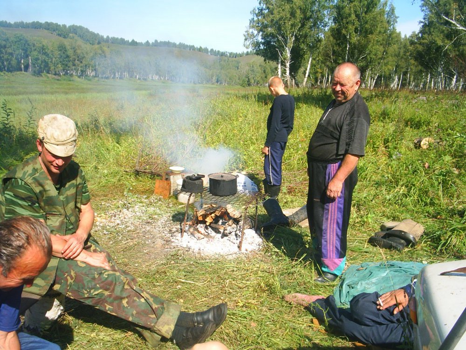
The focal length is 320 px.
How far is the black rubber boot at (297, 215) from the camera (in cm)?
466.8
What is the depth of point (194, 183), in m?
4.145
